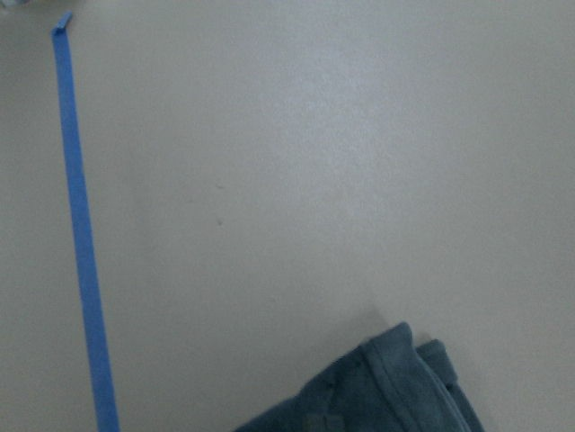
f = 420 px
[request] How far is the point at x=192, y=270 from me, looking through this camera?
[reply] The camera's distance to the point at x=192, y=270 comes out to 8.6 in.
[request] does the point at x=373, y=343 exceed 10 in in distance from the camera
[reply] No.
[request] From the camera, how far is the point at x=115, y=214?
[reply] The point at x=115, y=214 has a depth from the camera of 9.1 in.
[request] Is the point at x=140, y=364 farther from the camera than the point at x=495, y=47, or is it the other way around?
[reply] As for the point at x=140, y=364 and the point at x=495, y=47, the farther away is the point at x=495, y=47.
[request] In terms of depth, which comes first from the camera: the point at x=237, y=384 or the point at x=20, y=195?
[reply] Comparing how far the point at x=237, y=384 and the point at x=20, y=195 are from the camera, the nearer is the point at x=237, y=384.
